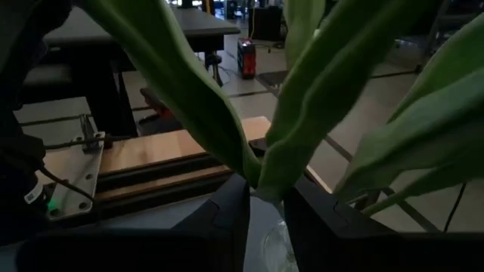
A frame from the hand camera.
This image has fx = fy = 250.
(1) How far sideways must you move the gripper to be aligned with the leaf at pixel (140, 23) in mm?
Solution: 36mm left
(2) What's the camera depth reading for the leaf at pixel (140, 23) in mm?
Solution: 61mm
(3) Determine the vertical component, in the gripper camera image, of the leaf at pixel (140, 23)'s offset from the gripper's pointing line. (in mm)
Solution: 61mm up
